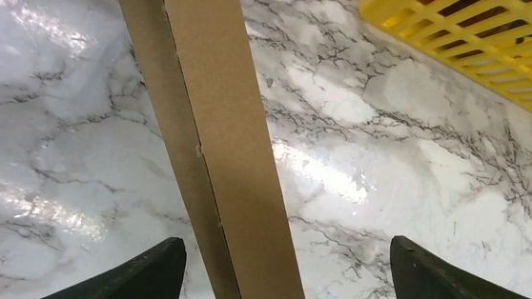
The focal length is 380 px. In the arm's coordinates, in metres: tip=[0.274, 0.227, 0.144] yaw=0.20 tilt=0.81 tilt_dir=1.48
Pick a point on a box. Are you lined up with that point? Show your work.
Box: at (182, 13)
Where the gripper would land if lowered vertically: (285, 245)
Error right in the picture ≈ -0.036 m
Error up in the picture ≈ 0.080 m
Picture right, in the arm's axes = (cos(yaw), sin(yaw)) = (cos(0.20), sin(0.20)) = (0.980, 0.199)
Picture up, in the arm's axes = (-sin(yaw), cos(yaw)) = (-0.199, 0.980)
Move = error right * picture right + error up * picture up = -0.036 * (0.980, 0.199) + 0.080 * (-0.199, 0.980) = (-0.051, 0.071) m
Target = tip + move = (0.274, 0.227) + (-0.051, 0.071) = (0.223, 0.298) m
Length of the move = sqrt((-0.051)^2 + 0.071^2) = 0.087 m
Lined up (within 0.02 m)? 0.087 >= 0.02, so no
